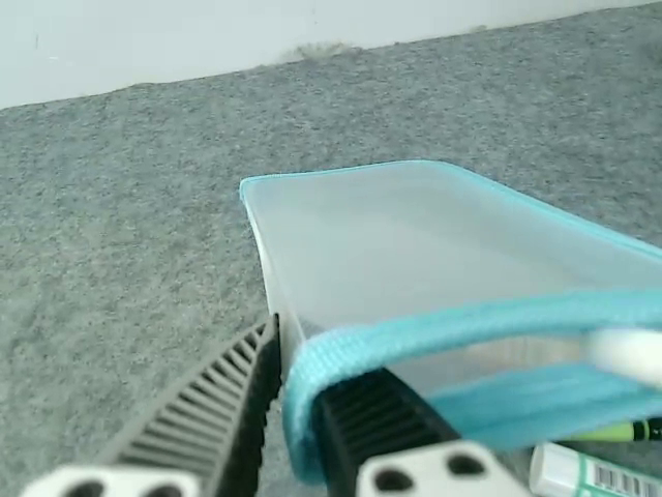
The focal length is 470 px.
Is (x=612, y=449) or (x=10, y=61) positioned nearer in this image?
(x=612, y=449)

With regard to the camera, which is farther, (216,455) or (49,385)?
(49,385)

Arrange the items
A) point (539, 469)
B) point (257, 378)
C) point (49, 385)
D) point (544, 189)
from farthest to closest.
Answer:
point (544, 189), point (49, 385), point (539, 469), point (257, 378)

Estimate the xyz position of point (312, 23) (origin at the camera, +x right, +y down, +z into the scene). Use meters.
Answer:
(-0.012, -0.177, 0.369)

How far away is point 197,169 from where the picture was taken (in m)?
0.31

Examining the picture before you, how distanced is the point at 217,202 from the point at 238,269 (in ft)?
0.18

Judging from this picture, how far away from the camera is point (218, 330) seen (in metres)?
0.23

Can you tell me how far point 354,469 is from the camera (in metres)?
0.08

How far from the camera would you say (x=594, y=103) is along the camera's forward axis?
1.049ft

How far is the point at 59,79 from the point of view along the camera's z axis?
35.9 cm

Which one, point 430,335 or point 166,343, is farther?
point 166,343

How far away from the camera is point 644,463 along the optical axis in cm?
18.0

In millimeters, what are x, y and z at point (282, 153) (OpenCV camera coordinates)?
(-31, -63, 312)

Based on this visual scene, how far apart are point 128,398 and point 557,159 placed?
0.27 metres

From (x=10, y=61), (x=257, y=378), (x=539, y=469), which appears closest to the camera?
(x=257, y=378)

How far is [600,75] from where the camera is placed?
1.113 ft

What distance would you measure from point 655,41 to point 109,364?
0.44 m

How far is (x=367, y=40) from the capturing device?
1.271 ft

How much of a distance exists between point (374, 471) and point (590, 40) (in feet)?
1.34

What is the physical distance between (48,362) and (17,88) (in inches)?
9.63

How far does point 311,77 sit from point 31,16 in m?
0.20

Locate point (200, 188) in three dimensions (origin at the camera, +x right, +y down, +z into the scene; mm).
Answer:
(-82, -38, 297)

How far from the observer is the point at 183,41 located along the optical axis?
359mm
